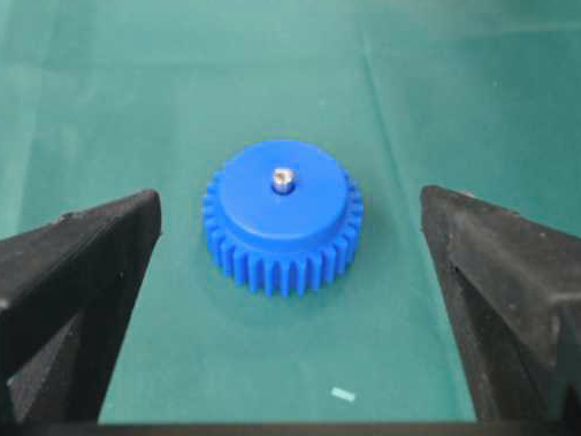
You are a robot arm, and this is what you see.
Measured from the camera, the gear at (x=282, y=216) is 15.5in away.
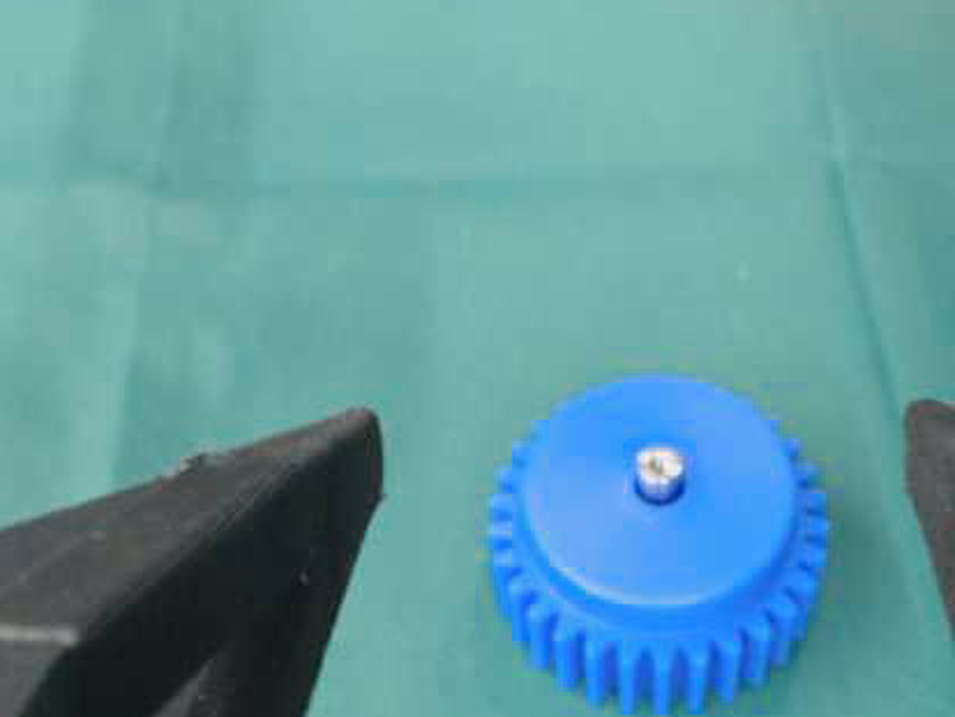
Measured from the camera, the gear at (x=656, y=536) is 14.7in away.
